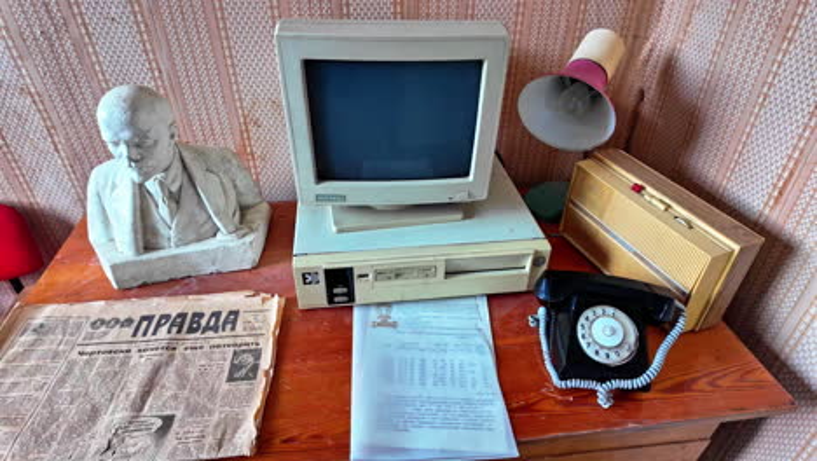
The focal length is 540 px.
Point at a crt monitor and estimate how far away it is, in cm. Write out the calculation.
Location: (391, 109)
Opposite edges: (285, 109), (500, 109)
Apparent span = 500 - 285 = 215 px
Physical span ≈ 32.1 cm
Depth = focal length × physical span / apparent span = 540 × 32.1 / 215 = 80.6 cm
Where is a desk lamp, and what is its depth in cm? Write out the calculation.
Location: (571, 110)
Opposite edges: (535, 213), (601, 30)
Apparent span = √((601 - 535)² + (213 - 30)²) = 195 px
Physical span ≈ 33.7 cm
Depth = focal length × physical span / apparent span = 540 × 33.7 / 195 = 93.3 cm
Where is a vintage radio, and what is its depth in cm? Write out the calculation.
Location: (657, 233)
Opposite edges: (573, 180), (737, 285)
Apparent span = √((737 - 573)² + (285 - 180)²) = 195 px
Physical span ≈ 30.4 cm
Depth = focal length × physical span / apparent span = 540 × 30.4 / 195 = 84.2 cm
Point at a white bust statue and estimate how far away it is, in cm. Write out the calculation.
Location: (168, 198)
Opposite edges: (98, 107), (226, 271)
Apparent span = √((226 - 98)² + (271 - 107)²) = 208 px
Physical span ≈ 33.7 cm
Depth = focal length × physical span / apparent span = 540 × 33.7 / 208 = 87.5 cm
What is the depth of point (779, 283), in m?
0.817
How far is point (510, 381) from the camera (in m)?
0.765
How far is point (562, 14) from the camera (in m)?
0.996
